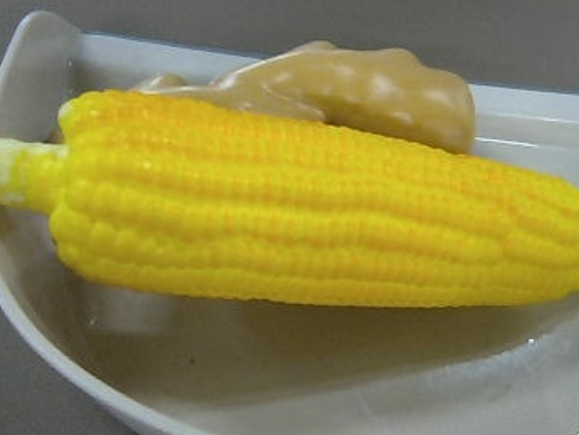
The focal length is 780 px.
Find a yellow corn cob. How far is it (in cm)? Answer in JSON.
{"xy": [183, 197], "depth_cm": 18.2}
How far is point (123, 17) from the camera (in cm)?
29.0
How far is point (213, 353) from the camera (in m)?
0.23
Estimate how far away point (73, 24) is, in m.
0.29
